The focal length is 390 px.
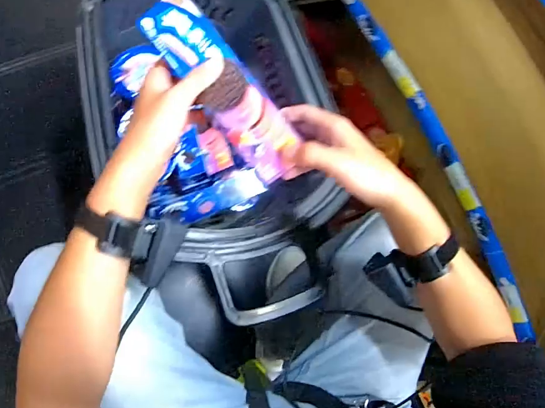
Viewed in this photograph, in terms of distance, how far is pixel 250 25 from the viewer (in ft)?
2.181

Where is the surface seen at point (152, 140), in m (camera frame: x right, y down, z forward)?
(-0.103, -0.052, 0.315)

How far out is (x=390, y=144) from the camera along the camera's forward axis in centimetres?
76.9

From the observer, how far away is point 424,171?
1011 mm

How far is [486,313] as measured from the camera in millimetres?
372

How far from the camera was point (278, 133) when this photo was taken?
368 mm

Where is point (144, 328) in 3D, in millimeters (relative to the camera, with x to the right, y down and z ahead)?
(-139, 144, 399)

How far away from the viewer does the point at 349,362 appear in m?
0.494

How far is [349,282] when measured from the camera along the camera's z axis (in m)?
0.524

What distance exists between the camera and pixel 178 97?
1.056 ft

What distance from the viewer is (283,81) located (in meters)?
0.667
